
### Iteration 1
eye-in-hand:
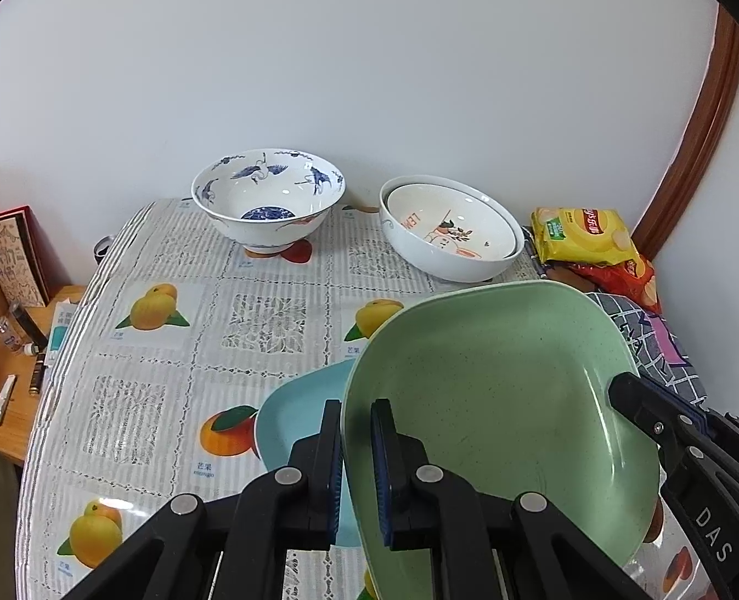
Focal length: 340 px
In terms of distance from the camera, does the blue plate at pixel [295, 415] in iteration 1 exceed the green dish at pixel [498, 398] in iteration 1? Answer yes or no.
Yes

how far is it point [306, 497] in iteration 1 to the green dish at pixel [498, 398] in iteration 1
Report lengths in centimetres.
10.1 cm


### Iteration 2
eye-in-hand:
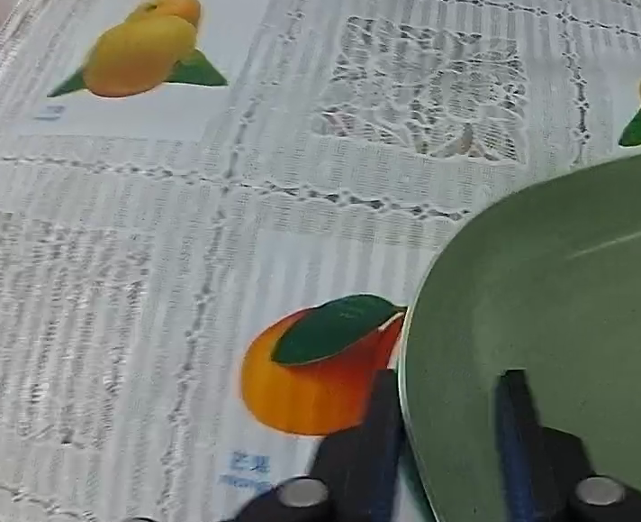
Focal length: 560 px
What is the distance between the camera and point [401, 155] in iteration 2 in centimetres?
19.6 cm

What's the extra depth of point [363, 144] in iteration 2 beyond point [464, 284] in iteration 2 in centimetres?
6.9 cm


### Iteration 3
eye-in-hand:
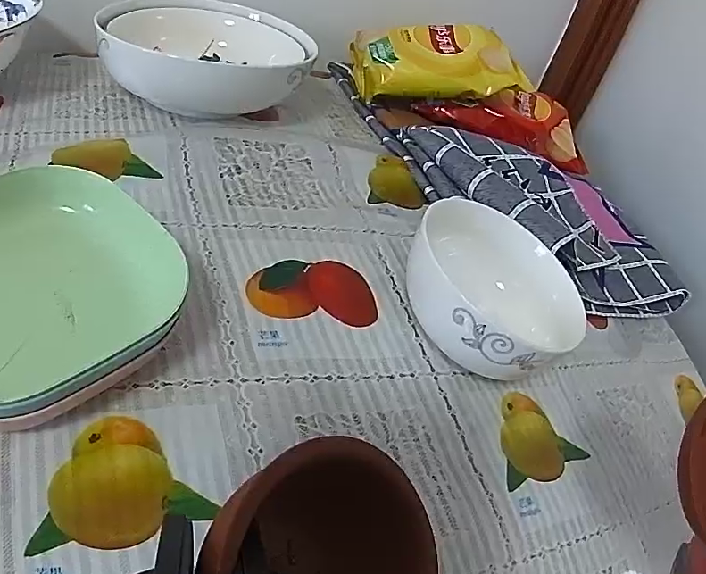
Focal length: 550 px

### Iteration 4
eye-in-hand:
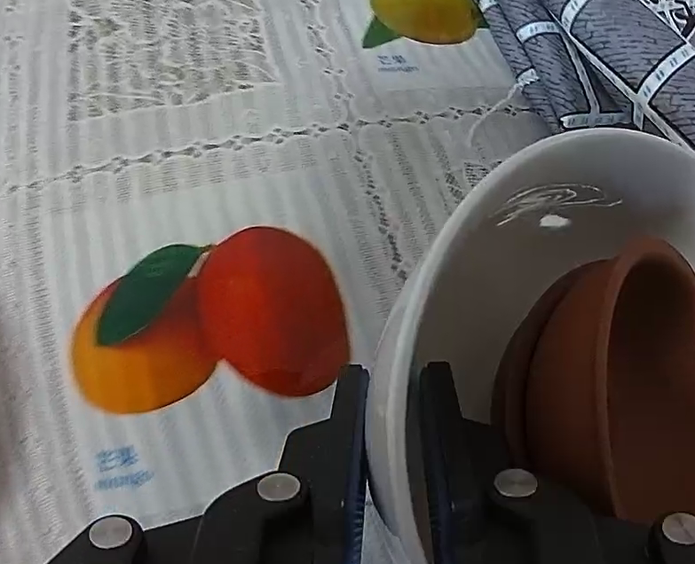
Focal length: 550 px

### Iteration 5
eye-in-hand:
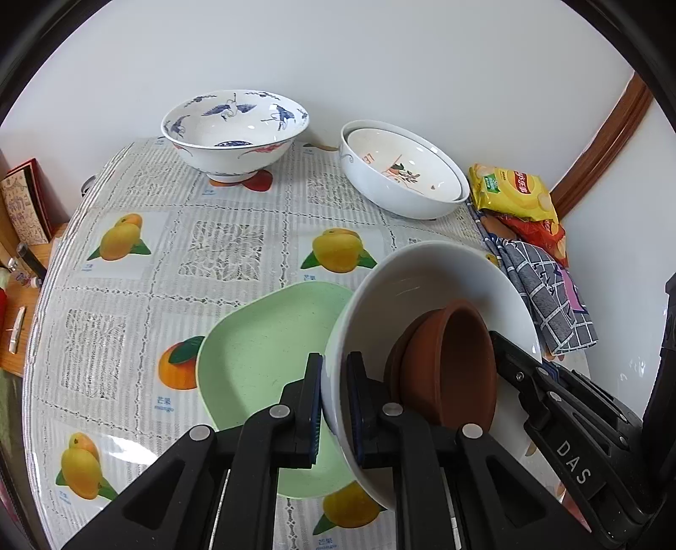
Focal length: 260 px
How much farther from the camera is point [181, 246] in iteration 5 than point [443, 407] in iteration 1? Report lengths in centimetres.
9.3 cm

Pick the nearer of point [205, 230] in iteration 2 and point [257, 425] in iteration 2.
Point [257, 425] in iteration 2

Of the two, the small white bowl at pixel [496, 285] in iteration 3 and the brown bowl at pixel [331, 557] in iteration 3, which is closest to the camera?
The brown bowl

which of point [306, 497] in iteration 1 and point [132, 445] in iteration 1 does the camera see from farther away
Point [132, 445] in iteration 1

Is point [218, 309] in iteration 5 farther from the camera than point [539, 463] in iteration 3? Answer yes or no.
No

